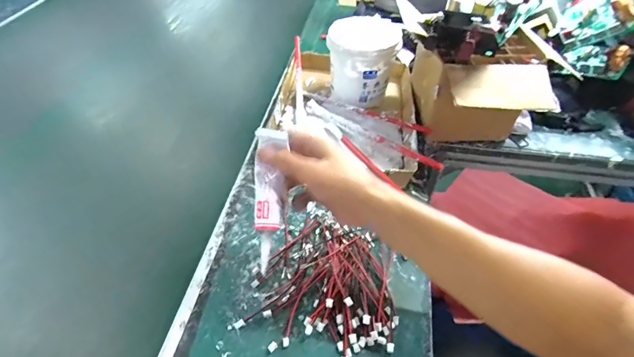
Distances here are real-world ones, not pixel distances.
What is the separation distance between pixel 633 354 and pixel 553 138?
39.7cm

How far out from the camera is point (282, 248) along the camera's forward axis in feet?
1.508

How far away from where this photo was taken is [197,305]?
1.355ft

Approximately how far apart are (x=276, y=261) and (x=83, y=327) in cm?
102.2

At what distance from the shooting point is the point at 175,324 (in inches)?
15.79

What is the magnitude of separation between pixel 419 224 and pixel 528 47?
40.1cm

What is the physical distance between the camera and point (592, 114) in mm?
646

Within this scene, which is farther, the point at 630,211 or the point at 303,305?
the point at 630,211

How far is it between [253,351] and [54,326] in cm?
99.7

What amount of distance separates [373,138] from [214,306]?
1.113 ft

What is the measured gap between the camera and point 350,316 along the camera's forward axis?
0.383m

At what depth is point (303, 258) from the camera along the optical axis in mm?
445

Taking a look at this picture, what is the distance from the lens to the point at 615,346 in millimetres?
279

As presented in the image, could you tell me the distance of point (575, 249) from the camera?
1007 mm

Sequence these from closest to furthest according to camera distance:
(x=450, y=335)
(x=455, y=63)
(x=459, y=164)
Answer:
(x=455, y=63), (x=450, y=335), (x=459, y=164)

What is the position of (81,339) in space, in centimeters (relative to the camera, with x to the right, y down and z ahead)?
(-73.4, 50.1, 108.9)

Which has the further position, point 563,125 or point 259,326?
point 563,125

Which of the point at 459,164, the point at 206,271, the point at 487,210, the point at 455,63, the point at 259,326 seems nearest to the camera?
the point at 259,326

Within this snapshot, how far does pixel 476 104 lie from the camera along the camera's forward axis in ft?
1.496

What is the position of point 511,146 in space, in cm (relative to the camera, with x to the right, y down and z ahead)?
(32.1, -5.2, 57.9)

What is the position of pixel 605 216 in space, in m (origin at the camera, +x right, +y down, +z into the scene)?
(0.809, 0.106, 0.982)

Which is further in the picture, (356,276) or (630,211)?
(630,211)

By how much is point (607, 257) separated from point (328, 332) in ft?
3.302
